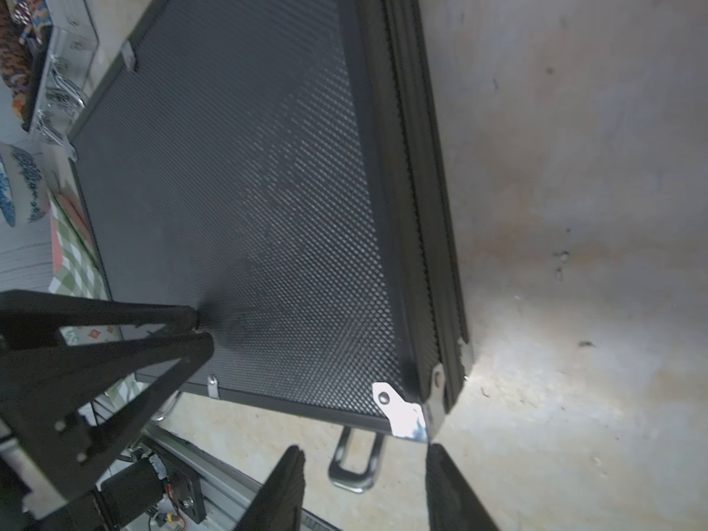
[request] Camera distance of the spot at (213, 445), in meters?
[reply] It's 0.354 m away.
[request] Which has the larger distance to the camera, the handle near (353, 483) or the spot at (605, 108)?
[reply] I think the handle near (353, 483).
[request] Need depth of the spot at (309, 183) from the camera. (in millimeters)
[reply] Approximately 117 mm.
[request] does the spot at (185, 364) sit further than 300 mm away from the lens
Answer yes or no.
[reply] no
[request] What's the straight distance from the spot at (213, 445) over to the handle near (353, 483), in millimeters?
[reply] Somewhere around 303 mm.
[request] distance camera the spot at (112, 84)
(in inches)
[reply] About 7.6 in.
